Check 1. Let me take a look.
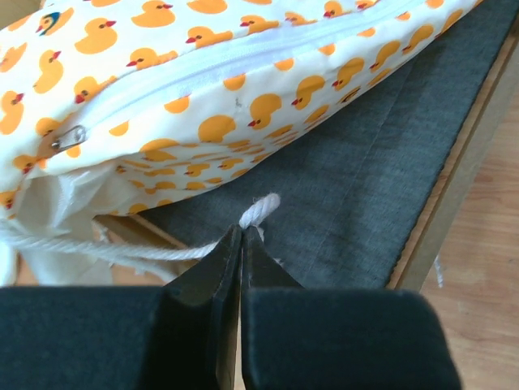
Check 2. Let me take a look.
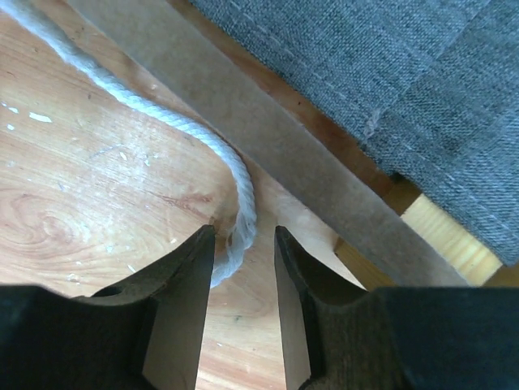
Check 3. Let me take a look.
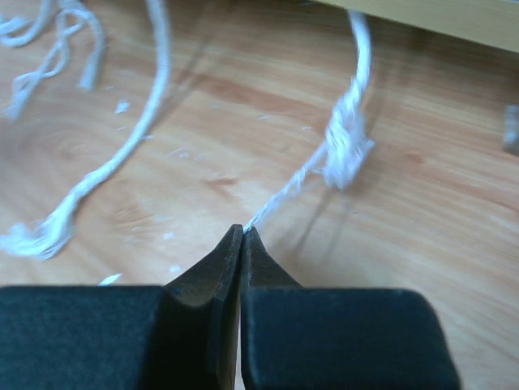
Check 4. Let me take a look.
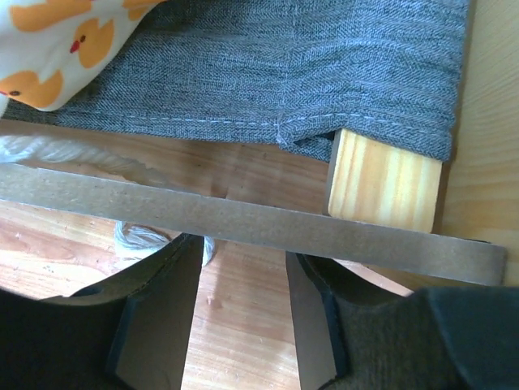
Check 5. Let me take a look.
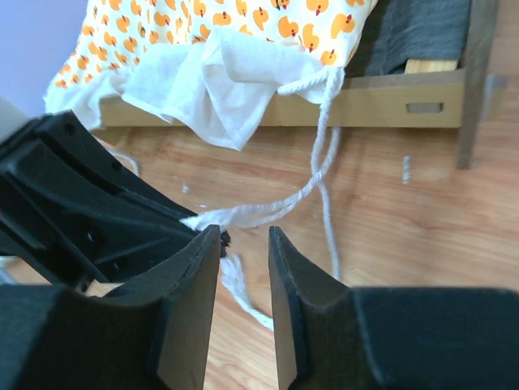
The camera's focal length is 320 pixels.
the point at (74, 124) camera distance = 17.6 centimetres
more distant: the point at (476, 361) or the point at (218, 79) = the point at (218, 79)
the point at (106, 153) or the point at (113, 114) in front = the point at (106, 153)
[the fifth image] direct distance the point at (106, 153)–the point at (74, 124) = 2.3 centimetres
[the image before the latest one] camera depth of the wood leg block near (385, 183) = 9.1 centimetres
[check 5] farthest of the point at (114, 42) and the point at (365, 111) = the point at (114, 42)
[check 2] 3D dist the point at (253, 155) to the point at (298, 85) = 3.3 centimetres
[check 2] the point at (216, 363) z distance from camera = 16.3 centimetres
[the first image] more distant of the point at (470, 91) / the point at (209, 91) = the point at (470, 91)
